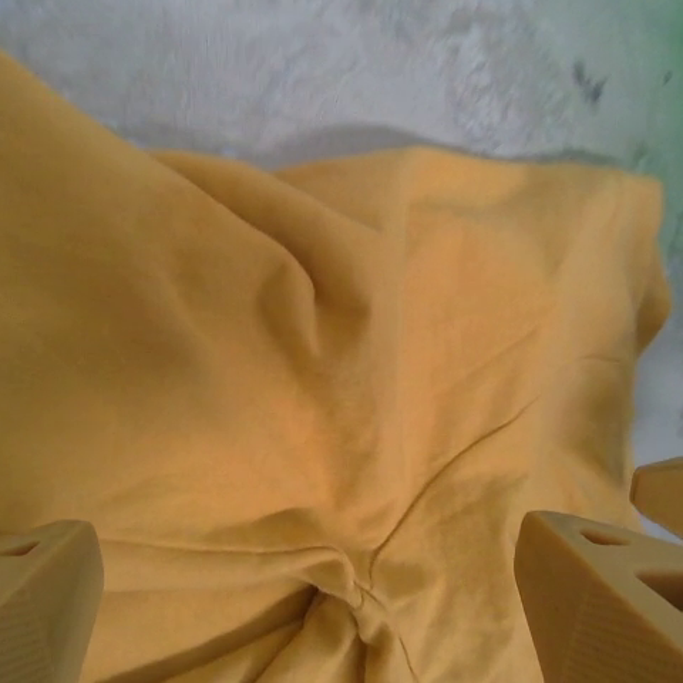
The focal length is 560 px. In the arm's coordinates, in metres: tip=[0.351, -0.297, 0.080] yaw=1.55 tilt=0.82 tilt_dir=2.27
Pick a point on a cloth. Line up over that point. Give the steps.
Cloth: at (306, 384)
Spot straight below the gripper: (187, 493)
Gap right in the picture ~ 0.030 m
Gap up in the picture ~ 0.025 m
Picture right, in the arm's axes = (cos(yaw), sin(yaw)) = (cos(1.55), sin(1.55)) = (0.021, 1.000)
Picture up, in the arm's axes = (-sin(yaw), cos(yaw)) = (-1.000, 0.021)
Move = gap right * picture right + gap up * picture up = 0.030 * (0.021, 1.000) + 0.025 * (-1.000, 0.021) = (-0.024, 0.031) m
New position = tip + move = (0.351, -0.297) + (-0.024, 0.031) = (0.327, -0.266) m
Length of the move = sqrt((-0.024)**2 + 0.031**2) = 0.039 m
Already lined up (within 0.02 m)? 0.039 >= 0.02, so no
